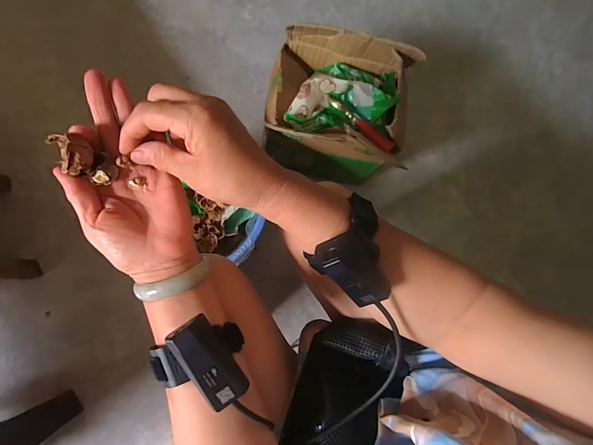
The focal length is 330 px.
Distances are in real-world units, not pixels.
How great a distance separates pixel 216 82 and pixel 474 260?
0.89 metres

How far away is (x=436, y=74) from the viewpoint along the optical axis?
1036 millimetres

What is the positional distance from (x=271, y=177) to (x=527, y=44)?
48.43 inches

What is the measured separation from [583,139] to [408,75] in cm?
56.3

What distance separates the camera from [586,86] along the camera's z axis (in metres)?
1.14

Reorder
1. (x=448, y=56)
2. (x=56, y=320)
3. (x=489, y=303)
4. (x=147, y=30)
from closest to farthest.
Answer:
(x=489, y=303), (x=56, y=320), (x=147, y=30), (x=448, y=56)

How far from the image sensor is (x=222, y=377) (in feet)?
0.77

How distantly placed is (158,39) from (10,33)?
1.214 ft

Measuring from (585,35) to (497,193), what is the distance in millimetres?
613

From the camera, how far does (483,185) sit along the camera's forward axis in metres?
1.02

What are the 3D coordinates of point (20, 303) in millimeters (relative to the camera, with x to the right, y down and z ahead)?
(-653, 192, 746)

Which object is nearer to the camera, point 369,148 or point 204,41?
point 369,148

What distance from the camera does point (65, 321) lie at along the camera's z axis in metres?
0.77

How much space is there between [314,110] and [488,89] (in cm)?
64.6

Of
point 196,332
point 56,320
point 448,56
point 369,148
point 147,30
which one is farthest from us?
point 448,56

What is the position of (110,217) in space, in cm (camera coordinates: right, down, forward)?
(-15.7, -0.4, 27.3)

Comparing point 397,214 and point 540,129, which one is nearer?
point 397,214

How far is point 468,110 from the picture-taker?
102.6 centimetres

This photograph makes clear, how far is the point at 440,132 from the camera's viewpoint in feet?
3.48

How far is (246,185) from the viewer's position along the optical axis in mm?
260

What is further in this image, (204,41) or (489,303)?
(204,41)

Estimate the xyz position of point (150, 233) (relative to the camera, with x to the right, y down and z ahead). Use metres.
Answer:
(-0.124, 0.010, 0.277)

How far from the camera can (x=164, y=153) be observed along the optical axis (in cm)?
27.0
